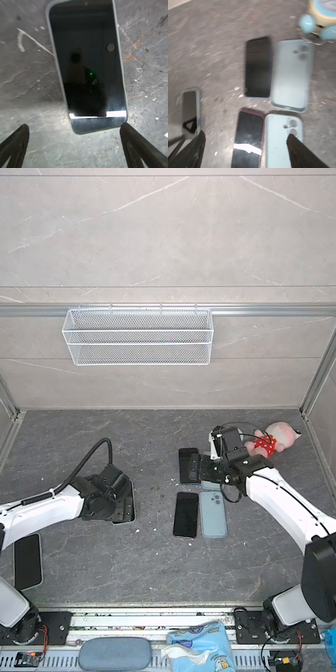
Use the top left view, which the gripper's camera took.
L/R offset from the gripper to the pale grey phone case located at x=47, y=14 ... left by 3.0 centimeters
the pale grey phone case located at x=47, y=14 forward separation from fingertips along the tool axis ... 7.4 centimeters
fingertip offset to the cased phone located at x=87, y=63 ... right by 1.6 centimeters / up by 4.3 centimeters / forward by 5.5 centimeters
